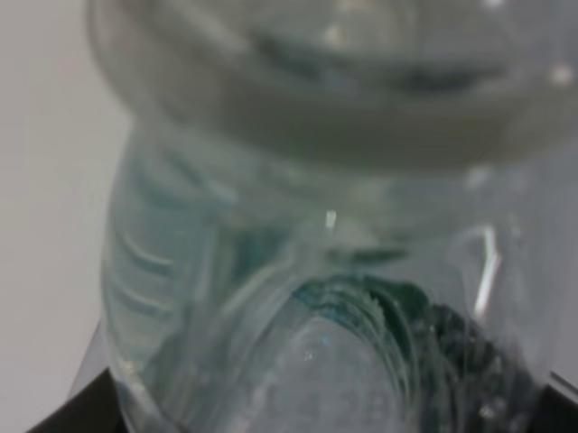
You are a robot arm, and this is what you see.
> Say the depth of the surface at x=30, y=172. A rough figure will do. Reply in plain English.
The distance between the lens and the surface at x=30, y=172 is 0.25 metres.
> What's the camera's distance to the surface at x=31, y=24? A rough figure will do. Reply in plain English.
From the lens, the surface at x=31, y=24 is about 0.21 metres away.
> Tell me the distance from the viewpoint to the surface at x=41, y=181. A rough figure will do. Reply in plain English.
The surface at x=41, y=181 lies at roughly 0.26 metres from the camera.
